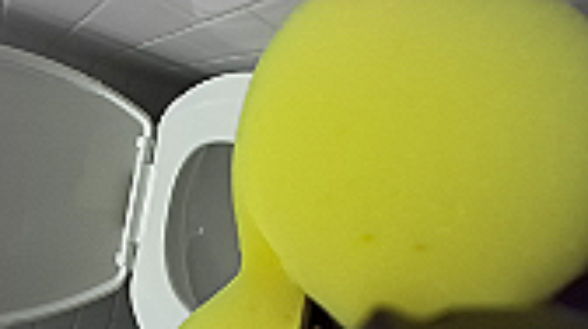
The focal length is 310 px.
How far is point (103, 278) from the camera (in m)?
0.478
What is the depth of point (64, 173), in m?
0.468
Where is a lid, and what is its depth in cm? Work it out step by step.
Location: (71, 127)
Endpoints: (75, 71), (75, 302)
Span in the image = 302 - 71 = 231 px
Real span ≈ 35.1 cm
Depth = focal length × real span / span in the image = 310 × 35.1 / 231 = 47.1 cm
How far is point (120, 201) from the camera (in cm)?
49.5
